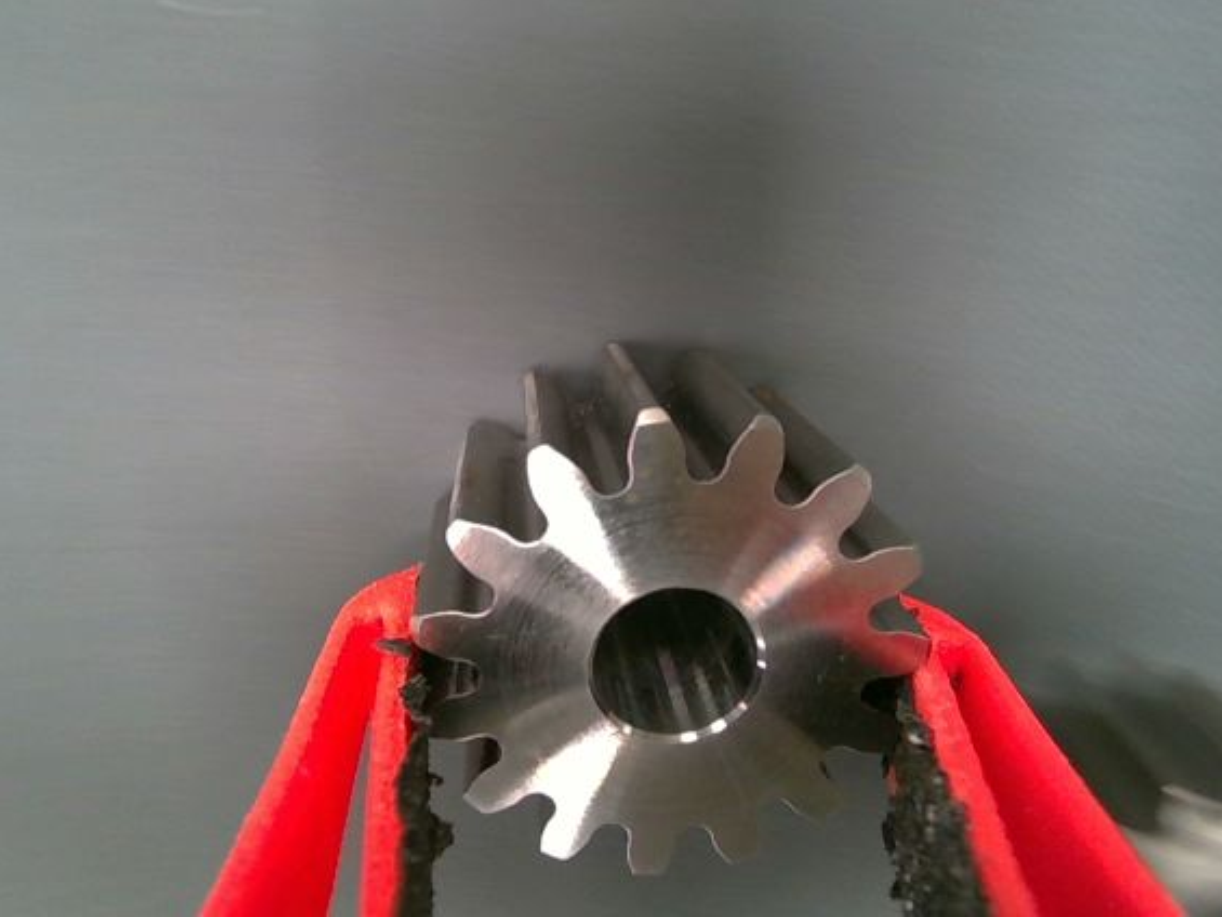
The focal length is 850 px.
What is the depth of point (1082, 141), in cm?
9.7
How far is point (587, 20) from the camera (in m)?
0.094
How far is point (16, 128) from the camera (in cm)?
9.8
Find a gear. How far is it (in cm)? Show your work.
Position in the image: (675, 647)
Opposite edges: (449, 544), (889, 730)
Span in pixels = √((889 - 449)² + (730 - 544)²) = 478 px
Actual span ≈ 4.5 cm
Distance = focal length × actual span / span in pixels = 850 × 4.5 / 478 = 8.0 cm
